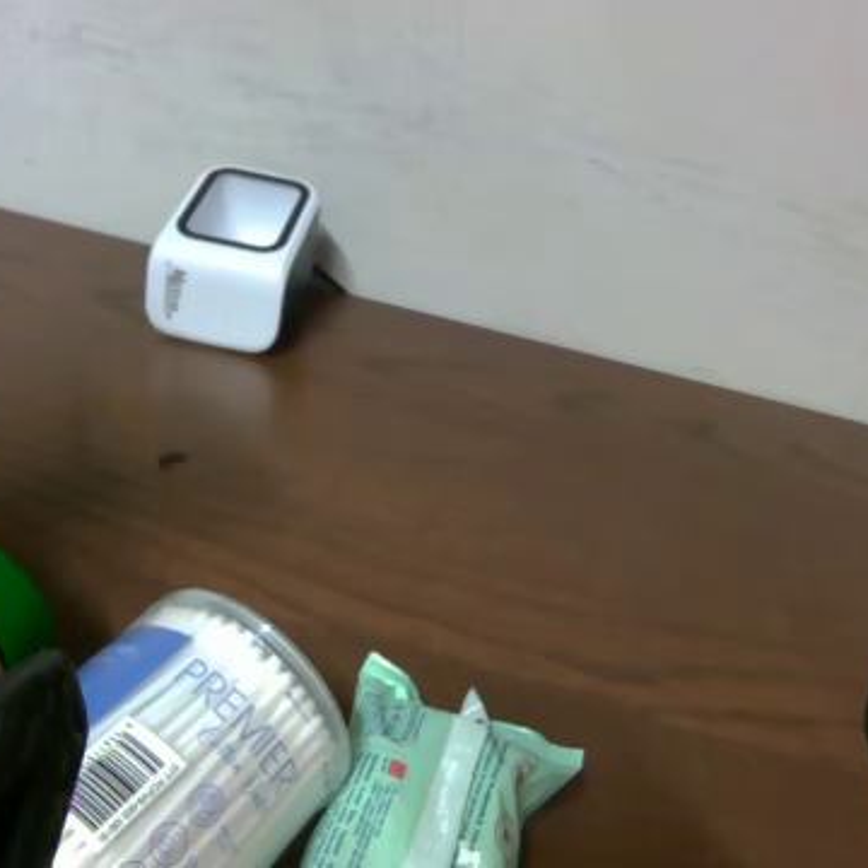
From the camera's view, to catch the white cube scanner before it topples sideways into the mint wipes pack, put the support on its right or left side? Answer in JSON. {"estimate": "right"}
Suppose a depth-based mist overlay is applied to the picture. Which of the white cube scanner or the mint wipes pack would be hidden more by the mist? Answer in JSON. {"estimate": "the white cube scanner"}
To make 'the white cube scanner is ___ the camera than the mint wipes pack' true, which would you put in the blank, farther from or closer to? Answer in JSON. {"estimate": "farther from"}
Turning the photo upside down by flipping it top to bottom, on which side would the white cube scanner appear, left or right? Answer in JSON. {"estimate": "left"}
